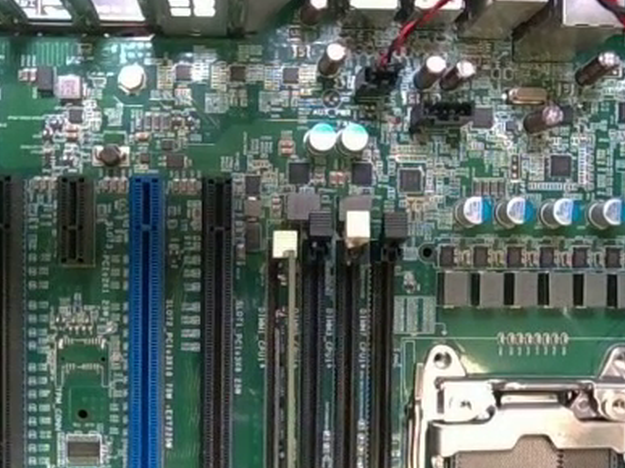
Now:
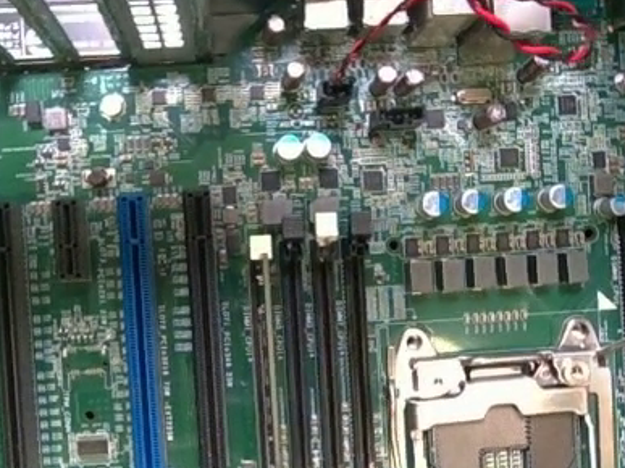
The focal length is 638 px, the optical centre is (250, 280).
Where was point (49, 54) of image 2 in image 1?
[66, 15]
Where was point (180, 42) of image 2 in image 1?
[211, 11]
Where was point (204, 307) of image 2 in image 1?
[217, 305]
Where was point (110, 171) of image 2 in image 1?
[124, 149]
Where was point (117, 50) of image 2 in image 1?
[141, 17]
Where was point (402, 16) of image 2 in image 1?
[459, 1]
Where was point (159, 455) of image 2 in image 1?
[155, 464]
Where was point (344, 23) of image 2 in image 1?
[394, 4]
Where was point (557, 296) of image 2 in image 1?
[603, 321]
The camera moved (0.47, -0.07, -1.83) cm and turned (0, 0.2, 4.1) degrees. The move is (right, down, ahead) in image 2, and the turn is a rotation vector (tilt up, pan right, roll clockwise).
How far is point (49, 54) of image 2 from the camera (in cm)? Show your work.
In image 1: (66, 15)
Lens distortion: small
With the camera's turn undone = (66, 15) rotated by (0, -0.2, -4.1) degrees = (45, 29)
Disparity in y = 29 - 54 = -25 px
Pixels from centre = 29 - 280 = -251 px
Depth = (focal length * move down - pixels from centre * move ahead) / disparity = (638 * (-0.07) - (-251) * (-1.83)) / (-25) = (-44.66 - 459.33) / (-25) = -503.99 / (-25) = 20.2 cm
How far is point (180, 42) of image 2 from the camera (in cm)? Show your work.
In image 1: (211, 11)
Lens distortion: small
With the camera's turn undone = (211, 11) rotated by (0, -0.2, -4.1) degrees = (190, 14)
Disparity in y = 14 - 42 = -28 px
Pixels from centre = 14 - 280 = -266 px
Depth = (focal length * move down - pixels from centre * move ahead) / disparity = (638 * (-0.07) - (-266) * (-1.83)) / (-28) = (-44.66 - 486.78) / (-28) = -531.44 / (-28) = 19.0 cm
